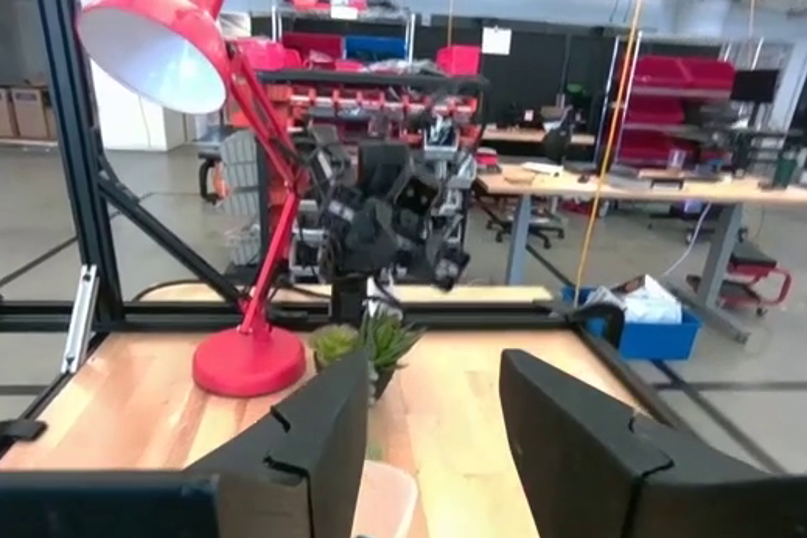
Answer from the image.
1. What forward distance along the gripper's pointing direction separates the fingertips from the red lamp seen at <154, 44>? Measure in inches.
approximately 14.0 inches
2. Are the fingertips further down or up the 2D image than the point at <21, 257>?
down
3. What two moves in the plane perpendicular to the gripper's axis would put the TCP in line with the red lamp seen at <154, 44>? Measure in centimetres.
left by 19.8 centimetres, then up by 9.5 centimetres
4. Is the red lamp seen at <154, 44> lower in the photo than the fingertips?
no
